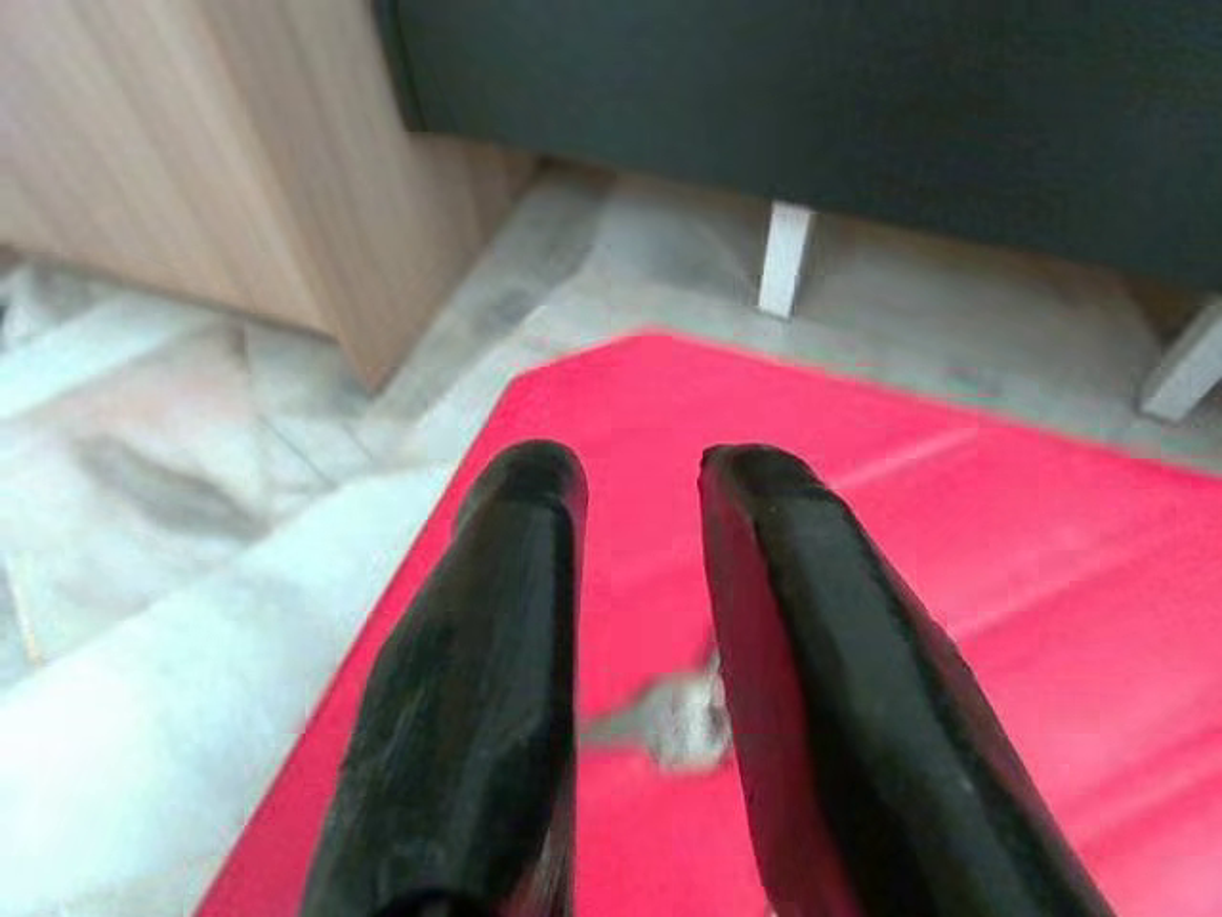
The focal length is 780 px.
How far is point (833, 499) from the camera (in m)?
0.076
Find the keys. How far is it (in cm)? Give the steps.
Position in the image: (671, 721)
Opposite edges: (644, 687), (696, 772)
Size in pixels = √((696 − 644)² + (772 − 687)²) = 100 px
True size ≈ 2.2 cm
Depth = focal length × true size ÷ size in pixels = 780 × 2.2 ÷ 100 = 17.2 cm
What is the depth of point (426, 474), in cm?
76.5
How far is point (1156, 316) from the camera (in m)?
0.861
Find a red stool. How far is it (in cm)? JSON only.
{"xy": [1070, 575], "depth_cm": 21.4}
